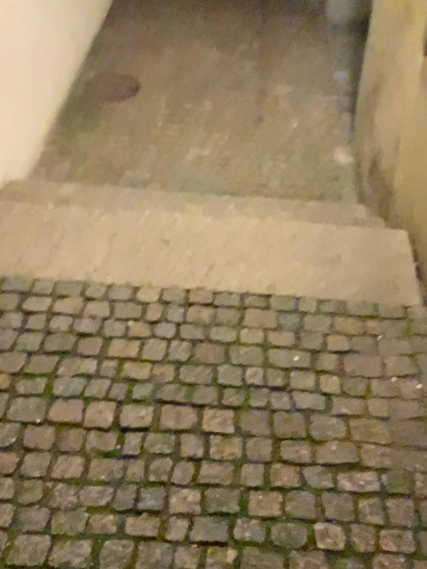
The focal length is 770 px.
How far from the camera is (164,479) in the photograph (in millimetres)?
1527

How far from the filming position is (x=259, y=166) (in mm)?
3409

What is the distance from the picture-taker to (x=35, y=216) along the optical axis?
2.31 meters

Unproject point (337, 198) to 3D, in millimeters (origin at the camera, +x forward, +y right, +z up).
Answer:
(3193, 524, 359)

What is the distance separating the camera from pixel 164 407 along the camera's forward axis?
1.68 metres

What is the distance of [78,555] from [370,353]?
790 mm

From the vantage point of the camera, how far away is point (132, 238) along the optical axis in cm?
218

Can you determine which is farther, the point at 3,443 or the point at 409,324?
the point at 409,324

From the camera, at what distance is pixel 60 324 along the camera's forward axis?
6.15 feet

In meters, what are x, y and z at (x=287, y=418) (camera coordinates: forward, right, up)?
(1.66, 0.16, -0.28)

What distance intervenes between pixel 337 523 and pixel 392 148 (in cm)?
153

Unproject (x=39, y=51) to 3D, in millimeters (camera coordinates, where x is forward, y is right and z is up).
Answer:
(3243, -746, 995)

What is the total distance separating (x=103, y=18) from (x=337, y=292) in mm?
3223

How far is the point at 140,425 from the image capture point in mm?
1632

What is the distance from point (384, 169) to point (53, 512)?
5.73 ft

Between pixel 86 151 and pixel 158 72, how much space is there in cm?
91

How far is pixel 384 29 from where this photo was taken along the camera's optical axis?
278cm

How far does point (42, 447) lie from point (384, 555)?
2.24 feet

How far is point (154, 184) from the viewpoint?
323 centimetres
